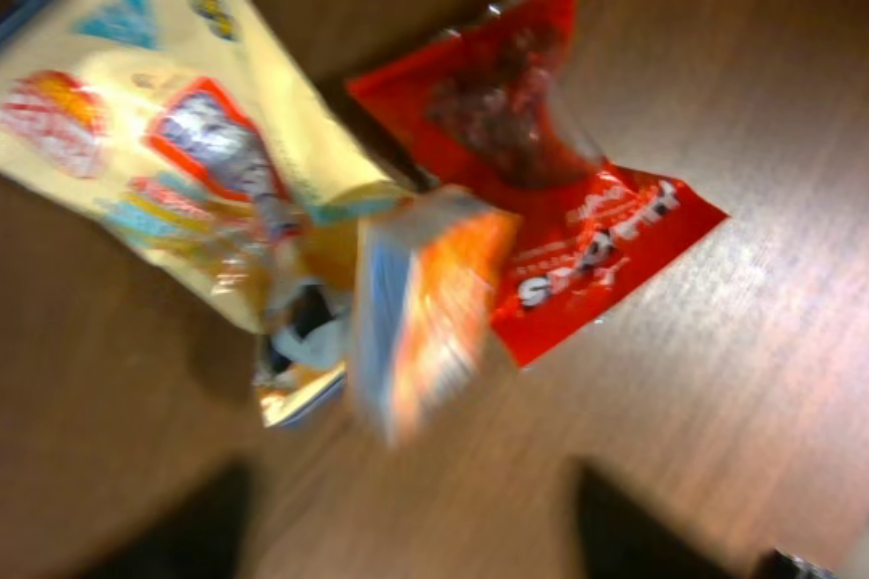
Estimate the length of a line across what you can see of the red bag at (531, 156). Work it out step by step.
Real span ≈ 14.0 cm
Edge pixels: (451, 37), (625, 294)
Apparent span = √((625 - 451)² + (294 - 37)²) = 310 px
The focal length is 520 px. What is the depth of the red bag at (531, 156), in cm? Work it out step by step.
Distance = focal length · real span / apparent span = 520 · 14.0 / 310 = 23.5 cm
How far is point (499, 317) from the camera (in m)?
0.228
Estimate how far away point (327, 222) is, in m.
0.234
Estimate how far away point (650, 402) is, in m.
0.322
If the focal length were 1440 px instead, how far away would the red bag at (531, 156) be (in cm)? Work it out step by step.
Distance = focal length · real span / apparent span = 1440 · 14.0 / 310 = 65.0 cm
